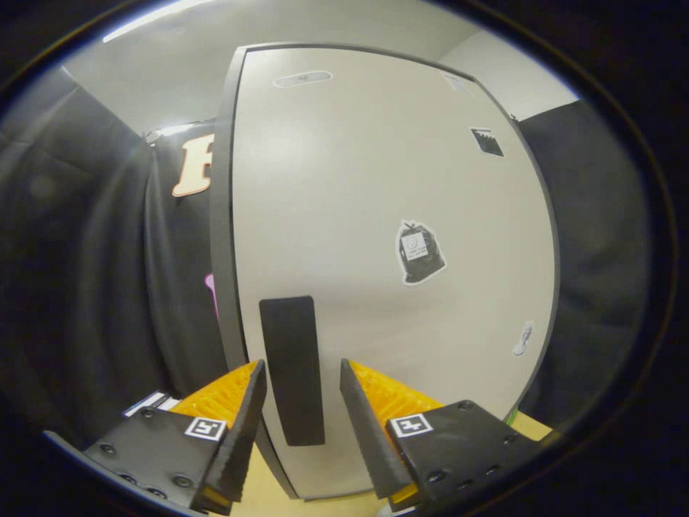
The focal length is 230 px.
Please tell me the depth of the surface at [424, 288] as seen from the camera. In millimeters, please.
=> 156 millimeters
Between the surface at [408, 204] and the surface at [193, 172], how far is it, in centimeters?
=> 84.9 centimeters
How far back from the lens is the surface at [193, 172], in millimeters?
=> 680 millimeters
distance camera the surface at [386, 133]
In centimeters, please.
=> 16.3 centimeters
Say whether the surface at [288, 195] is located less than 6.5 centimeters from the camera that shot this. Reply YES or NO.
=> NO
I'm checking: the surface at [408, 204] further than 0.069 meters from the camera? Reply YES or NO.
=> YES
